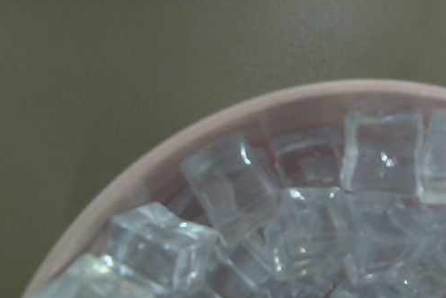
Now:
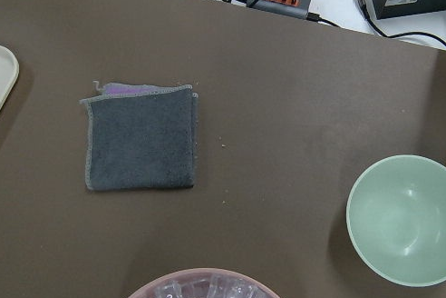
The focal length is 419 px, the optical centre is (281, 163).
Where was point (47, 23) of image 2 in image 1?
out of view
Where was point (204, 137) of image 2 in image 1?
out of view
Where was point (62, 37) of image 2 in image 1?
out of view
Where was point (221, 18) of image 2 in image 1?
out of view
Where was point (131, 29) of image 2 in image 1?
out of view
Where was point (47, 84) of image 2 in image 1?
out of view
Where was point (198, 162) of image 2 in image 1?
out of view
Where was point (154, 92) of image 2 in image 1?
out of view
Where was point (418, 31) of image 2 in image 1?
out of view
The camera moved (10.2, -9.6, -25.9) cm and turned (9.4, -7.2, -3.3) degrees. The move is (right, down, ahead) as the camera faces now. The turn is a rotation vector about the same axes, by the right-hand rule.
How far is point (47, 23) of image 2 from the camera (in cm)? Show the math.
Same point in image 1: out of view, so can't triangulate
Estimated depth ≈ 54.1 cm
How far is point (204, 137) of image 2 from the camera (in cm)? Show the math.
Same point in image 1: out of view, so can't triangulate
Estimated depth ≈ 50.6 cm
